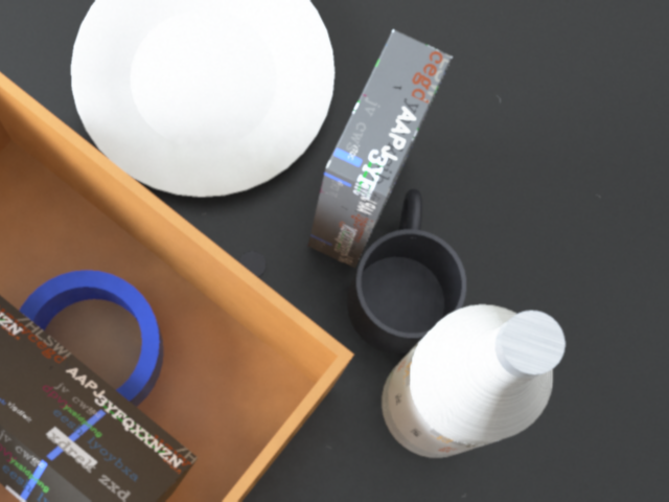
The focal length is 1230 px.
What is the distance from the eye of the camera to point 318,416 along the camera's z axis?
86.4 cm

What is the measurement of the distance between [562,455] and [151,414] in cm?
29.0

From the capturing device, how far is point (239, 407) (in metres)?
0.858

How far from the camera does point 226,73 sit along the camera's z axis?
0.910 metres

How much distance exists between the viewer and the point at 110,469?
2.396ft

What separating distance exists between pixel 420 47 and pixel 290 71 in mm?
213

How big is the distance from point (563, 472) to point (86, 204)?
389mm

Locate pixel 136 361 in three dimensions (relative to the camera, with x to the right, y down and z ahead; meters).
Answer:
(-0.139, 0.077, 0.860)

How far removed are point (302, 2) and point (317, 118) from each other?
90 millimetres

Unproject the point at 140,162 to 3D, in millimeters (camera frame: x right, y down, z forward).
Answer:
(-139, -63, 877)

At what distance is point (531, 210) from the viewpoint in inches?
35.74

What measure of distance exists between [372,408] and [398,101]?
0.255 metres

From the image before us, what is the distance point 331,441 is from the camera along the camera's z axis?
861 mm

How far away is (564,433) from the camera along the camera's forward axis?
0.874 meters

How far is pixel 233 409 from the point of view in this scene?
2.815 feet

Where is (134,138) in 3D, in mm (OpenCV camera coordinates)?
(-145, -81, 887)

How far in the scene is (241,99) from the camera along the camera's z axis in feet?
2.973
